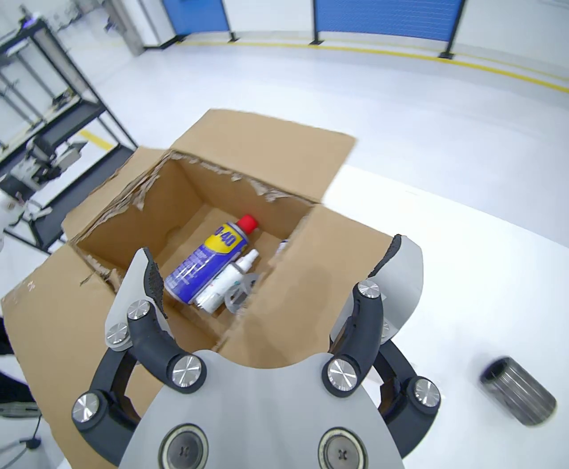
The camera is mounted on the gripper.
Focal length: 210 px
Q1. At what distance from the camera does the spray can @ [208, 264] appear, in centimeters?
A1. Roughly 38.7 cm

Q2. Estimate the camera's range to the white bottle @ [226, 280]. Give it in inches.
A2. Roughly 15.1 in

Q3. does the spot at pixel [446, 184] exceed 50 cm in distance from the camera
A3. Yes

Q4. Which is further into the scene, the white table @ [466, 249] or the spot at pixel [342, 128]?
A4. The spot at pixel [342, 128]

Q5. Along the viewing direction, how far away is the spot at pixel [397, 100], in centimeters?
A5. Roughly 163.4 cm

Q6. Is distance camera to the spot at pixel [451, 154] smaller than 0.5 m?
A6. No

